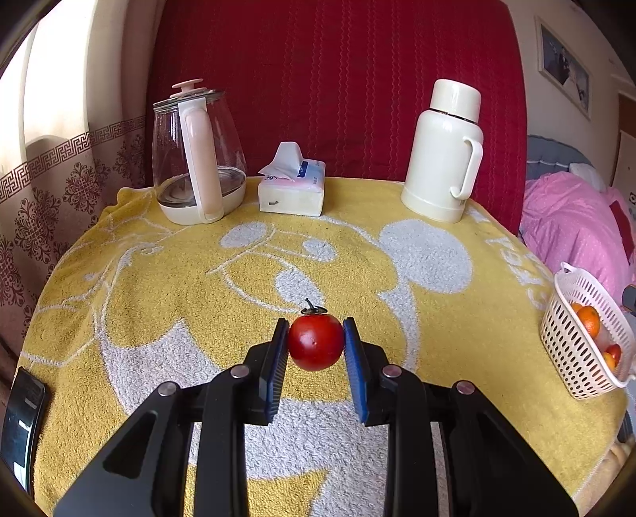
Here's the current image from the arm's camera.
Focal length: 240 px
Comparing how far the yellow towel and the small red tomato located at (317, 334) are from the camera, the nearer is the small red tomato.
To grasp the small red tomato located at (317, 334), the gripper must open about 27 mm.
